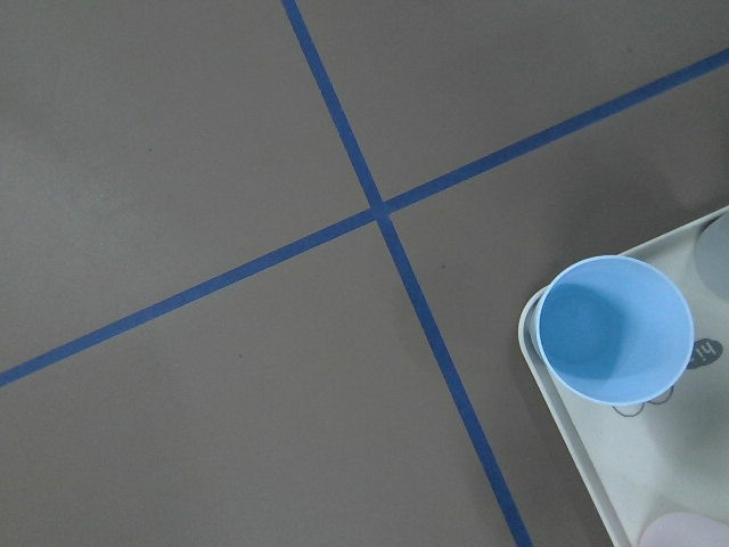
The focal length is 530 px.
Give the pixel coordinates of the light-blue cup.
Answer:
[613,329]

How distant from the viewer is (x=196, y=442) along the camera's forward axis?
0.381m

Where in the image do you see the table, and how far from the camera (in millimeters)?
[227, 171], 400 millimeters

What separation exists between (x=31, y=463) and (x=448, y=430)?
1.022ft

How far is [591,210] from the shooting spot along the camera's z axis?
14.26 inches

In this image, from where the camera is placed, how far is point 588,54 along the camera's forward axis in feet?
1.226

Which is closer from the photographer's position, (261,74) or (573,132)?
(573,132)

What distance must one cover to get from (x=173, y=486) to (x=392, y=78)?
0.336 m

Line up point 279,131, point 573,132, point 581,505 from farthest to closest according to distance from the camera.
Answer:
1. point 279,131
2. point 573,132
3. point 581,505

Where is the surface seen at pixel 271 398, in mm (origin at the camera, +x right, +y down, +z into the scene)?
(-67, 87, 377)

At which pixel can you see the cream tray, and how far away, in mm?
(625, 470), 339 mm

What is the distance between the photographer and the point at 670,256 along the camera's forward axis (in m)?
0.350

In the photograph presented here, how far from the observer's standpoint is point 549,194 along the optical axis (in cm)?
36.7

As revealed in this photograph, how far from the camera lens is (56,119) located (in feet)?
1.396

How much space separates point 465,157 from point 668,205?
0.139m

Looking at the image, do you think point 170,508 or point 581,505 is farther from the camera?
point 170,508

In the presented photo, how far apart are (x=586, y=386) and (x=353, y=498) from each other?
0.171 metres

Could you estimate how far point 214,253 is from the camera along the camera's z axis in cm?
39.5

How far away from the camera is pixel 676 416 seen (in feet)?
1.111

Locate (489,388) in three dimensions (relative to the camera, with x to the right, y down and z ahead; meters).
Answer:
(0.084, 0.075, 0.358)
